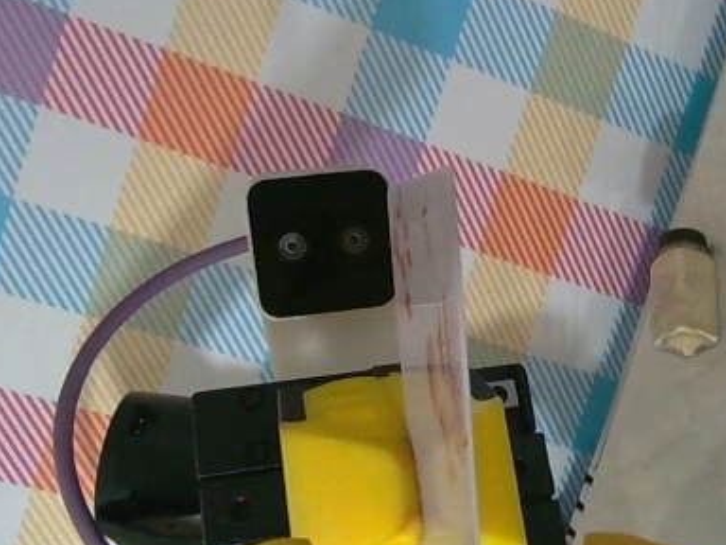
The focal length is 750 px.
Relative to the camera, is point column 159, row 120 farther off than point column 677, row 303?
A: No
B: Yes
Answer:
B
Point column 273, row 506 — depth?
A: 17 inches
B: 35 inches
C: 8 inches
D: 72 inches
Answer:
C
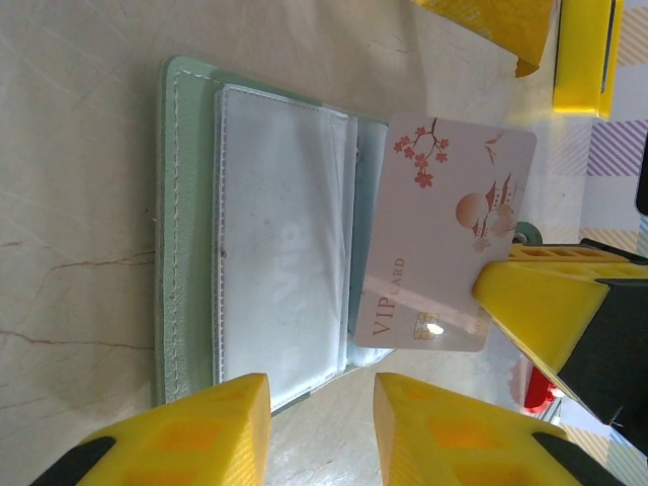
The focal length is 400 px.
Relative to the camera, is point column 112, row 112 farther off than point column 481, row 447?
A: Yes
B: No
Answer:
A
Point column 432, row 405 — depth?
A: 2 inches
B: 3 inches
C: 4 inches
D: 1 inch
Answer:
B
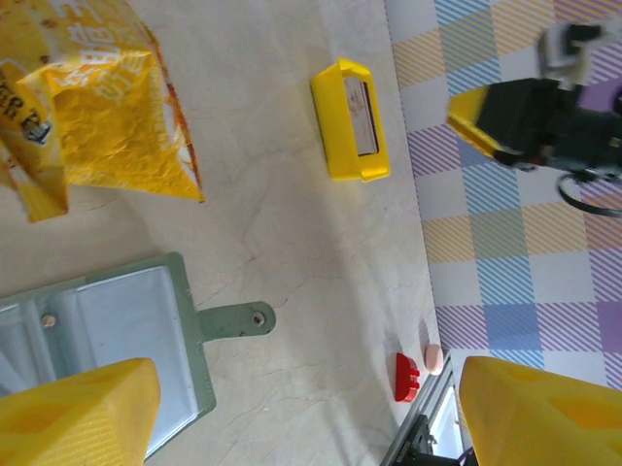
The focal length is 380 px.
Relative to the camera, is point column 578, row 153 farther off than point column 458, row 30?
A: No
B: Yes
Answer:
A
Point column 108, row 423 — depth?
A: 3 inches
B: 5 inches
C: 12 inches
D: 7 inches
Answer:
A
